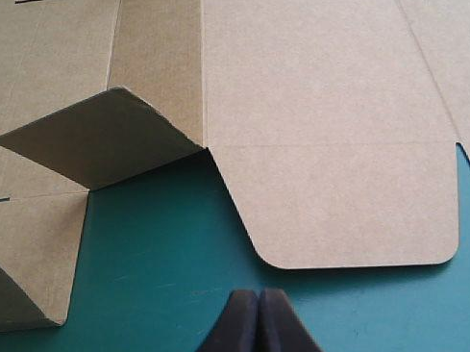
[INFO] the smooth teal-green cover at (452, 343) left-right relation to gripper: right
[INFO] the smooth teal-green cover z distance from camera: 26.5 cm
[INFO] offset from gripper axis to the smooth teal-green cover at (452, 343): 10.9 cm to the right, 9.6 cm down
